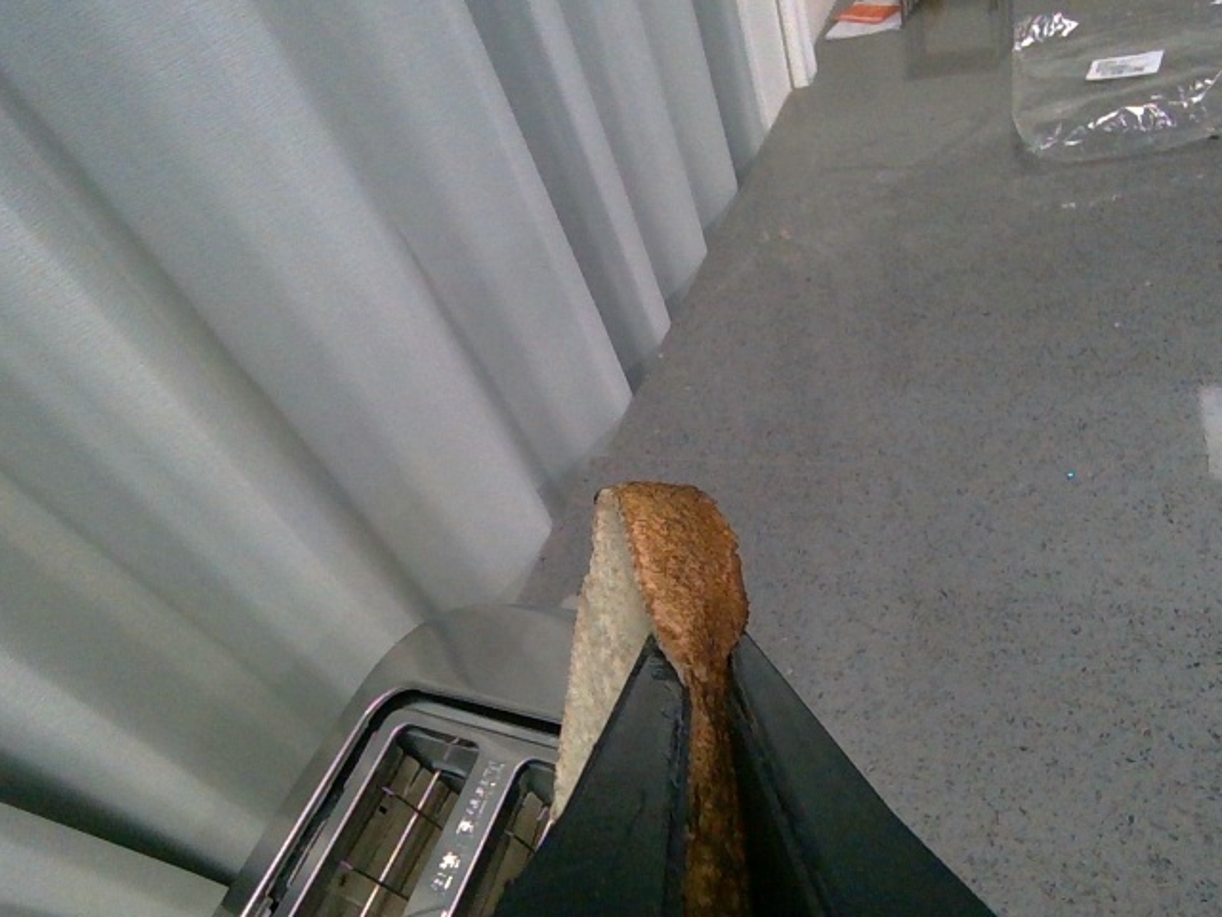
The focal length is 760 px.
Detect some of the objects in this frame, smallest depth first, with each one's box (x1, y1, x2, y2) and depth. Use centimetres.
1. silver toaster: [216, 606, 575, 917], 26.0 cm
2. white curtain: [0, 0, 787, 881], 40.7 cm

